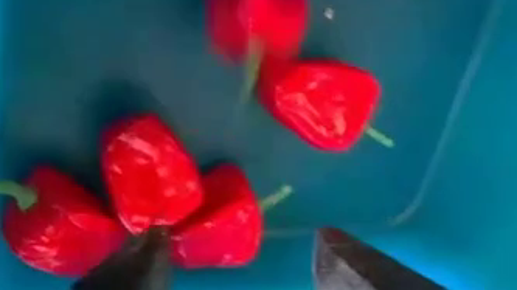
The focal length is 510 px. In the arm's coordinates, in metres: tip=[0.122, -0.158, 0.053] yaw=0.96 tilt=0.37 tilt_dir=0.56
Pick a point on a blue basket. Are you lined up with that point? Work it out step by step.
Blue basket: pixel (514, 14)
Where the gripper would land: (183, 158)
Gap right in the image: about 0.121 m
Gap up in the image: about 0.032 m
Image right, in the arm's axes = (cos(yaw), sin(yaw)) = (cos(0.96), sin(0.96)) = (0.574, 0.819)
Image up, in the arm's axes = (-sin(yaw), cos(yaw)) = (-0.819, 0.574)
Move = gap right * image right + gap up * image up = 0.121 * (0.574, 0.819) + 0.032 * (-0.819, 0.574) = (0.043, 0.117) m
Target = tip + move = (0.122, -0.158) + (0.043, 0.117) = (0.165, -0.041) m
Distance to move = sqrt(0.043^2 + 0.117^2) = 0.125 m
Lined up (within 0.02 m)? 0.125 >= 0.02, so no
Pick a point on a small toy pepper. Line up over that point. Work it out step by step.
Small toy pepper: pixel (317, 95)
Where the gripper would land: (183, 158)
Gap right in the image: about 0.044 m
Gap up in the image: about 0.015 m
Image right, in the arm's axes = (cos(yaw), sin(yaw)) = (cos(0.96), sin(0.96)) = (0.574, 0.819)
Image up, in the arm's axes = (-sin(yaw), cos(yaw)) = (-0.819, 0.574)
Move = gap right * image right + gap up * image up = 0.044 * (0.574, 0.819) + 0.015 * (-0.819, 0.574) = (0.013, 0.045) m
Target = tip + move = (0.122, -0.158) + (0.013, 0.045) = (0.135, -0.113) m
Distance to move = sqrt(0.013^2 + 0.045^2) = 0.047 m
Lined up before the move (within 0.02 m)? 0.047 >= 0.02, so no
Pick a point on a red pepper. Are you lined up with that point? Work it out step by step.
Red pepper: pixel (62, 234)
Where the gripper would land: (183, 158)
Gap right in the image: about -0.037 m
Gap up in the image: about -0.015 m
Image right, in the arm's axes = (cos(yaw), sin(yaw)) = (cos(0.96), sin(0.96)) = (0.574, 0.819)
Image up, in the arm's axes = (-sin(yaw), cos(yaw)) = (-0.819, 0.574)
Move = gap right * image right + gap up * image up = -0.037 * (0.574, 0.819) + (-0.015) * (-0.819, 0.574) = (-0.009, -0.039) m
Target = tip + move = (0.122, -0.158) + (-0.009, -0.039) = (0.113, -0.197) m
Distance to move = sqrt((-0.009)^2 + (-0.039)^2) = 0.040 m
Lined up (within 0.02 m)? 0.040 >= 0.02, so no
